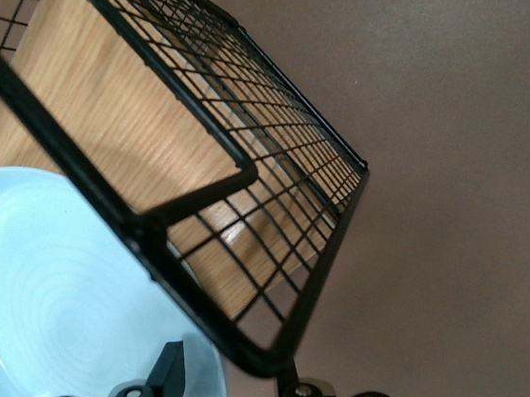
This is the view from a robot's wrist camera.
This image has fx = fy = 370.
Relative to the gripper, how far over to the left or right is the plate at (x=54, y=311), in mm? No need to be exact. left 90 mm
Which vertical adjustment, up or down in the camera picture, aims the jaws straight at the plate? up
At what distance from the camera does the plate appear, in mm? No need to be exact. about 189 mm
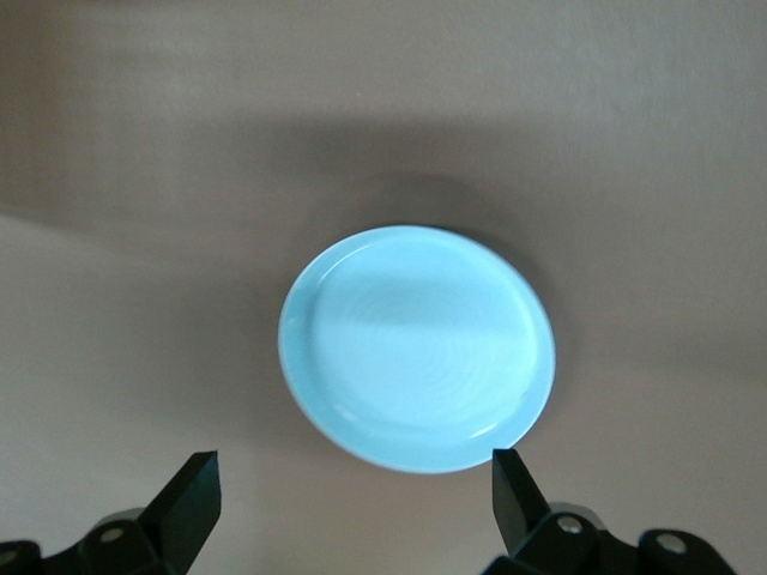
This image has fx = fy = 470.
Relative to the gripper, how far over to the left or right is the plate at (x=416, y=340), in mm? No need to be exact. right 33 mm
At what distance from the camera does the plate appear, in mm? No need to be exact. about 322 mm
